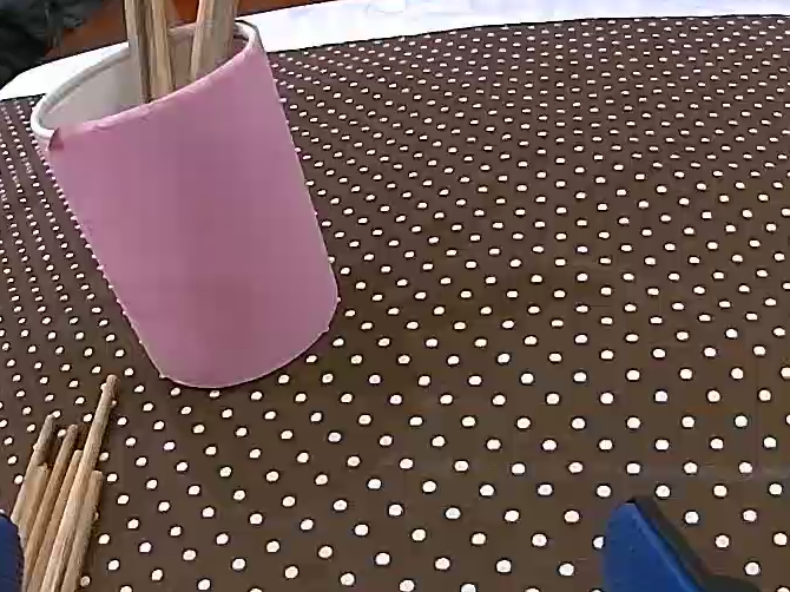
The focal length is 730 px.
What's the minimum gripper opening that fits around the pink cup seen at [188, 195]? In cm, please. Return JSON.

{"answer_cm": 7.5}

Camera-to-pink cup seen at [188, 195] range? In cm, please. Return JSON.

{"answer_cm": 21.8}

